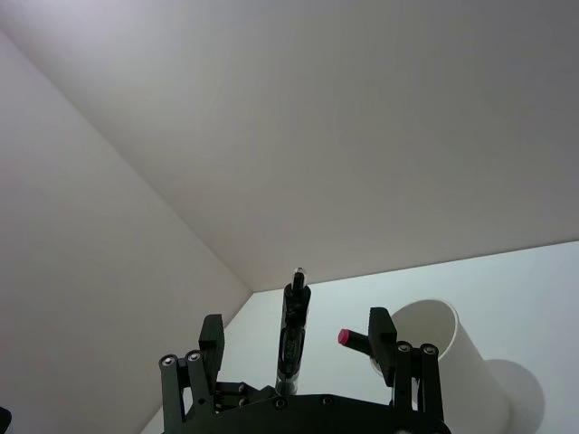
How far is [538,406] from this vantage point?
35.7cm

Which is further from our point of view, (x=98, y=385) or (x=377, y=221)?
(x=98, y=385)

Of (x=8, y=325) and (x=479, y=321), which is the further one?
(x=8, y=325)

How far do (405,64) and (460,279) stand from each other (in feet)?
1.124

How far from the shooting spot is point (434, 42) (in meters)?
0.424

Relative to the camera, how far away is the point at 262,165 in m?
0.702

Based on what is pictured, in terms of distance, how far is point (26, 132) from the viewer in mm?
800

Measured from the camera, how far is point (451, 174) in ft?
1.669

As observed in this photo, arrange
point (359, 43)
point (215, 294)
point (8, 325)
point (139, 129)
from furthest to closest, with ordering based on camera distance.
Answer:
point (215, 294), point (139, 129), point (8, 325), point (359, 43)

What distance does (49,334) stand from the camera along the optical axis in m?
0.748

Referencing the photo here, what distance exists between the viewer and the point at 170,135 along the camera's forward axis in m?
0.793

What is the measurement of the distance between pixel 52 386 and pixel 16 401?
59 mm

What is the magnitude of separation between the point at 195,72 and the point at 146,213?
429 mm

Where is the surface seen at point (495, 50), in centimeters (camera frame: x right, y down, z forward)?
(22.7, -18.5, 39.1)

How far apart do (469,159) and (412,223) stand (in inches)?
6.23

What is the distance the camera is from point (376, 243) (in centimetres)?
68.0

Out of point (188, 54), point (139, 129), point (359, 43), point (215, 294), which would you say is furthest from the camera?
point (215, 294)

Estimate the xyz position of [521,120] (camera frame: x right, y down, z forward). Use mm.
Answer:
(271, -113, 414)

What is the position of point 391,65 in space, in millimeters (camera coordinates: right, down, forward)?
(133, -202, 472)

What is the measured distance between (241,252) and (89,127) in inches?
19.56

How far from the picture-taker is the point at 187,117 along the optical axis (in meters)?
0.723

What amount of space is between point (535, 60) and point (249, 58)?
0.388 metres
